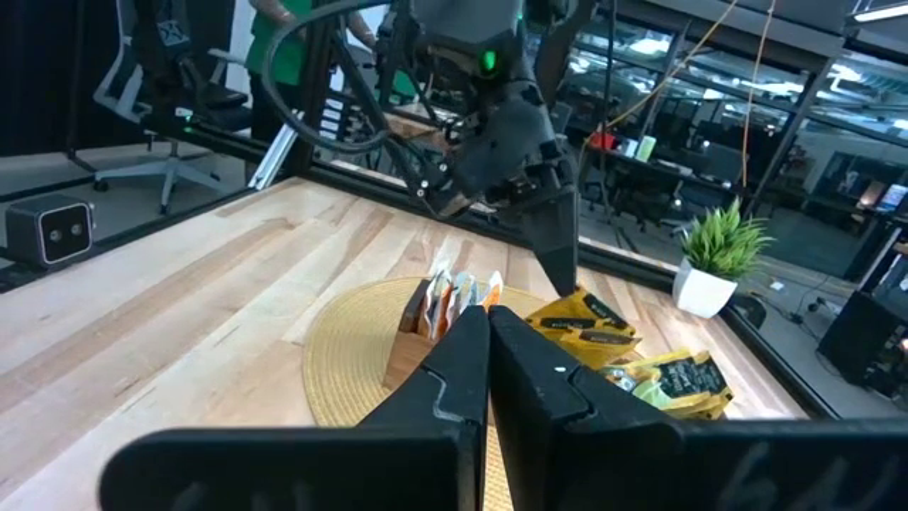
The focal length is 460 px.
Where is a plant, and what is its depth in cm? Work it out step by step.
Pixel: (727, 240)
Opposite edges: (702, 222), (752, 266)
Size in the image = √((752 - 702)² + (266 - 222)²) = 67 px
True size ≈ 8.8 cm
Depth = focal length · true size / size in the image = 460 · 8.8 / 67 = 60.4 cm
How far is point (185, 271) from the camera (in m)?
0.422
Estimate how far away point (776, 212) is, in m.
4.097
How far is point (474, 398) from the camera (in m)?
0.065
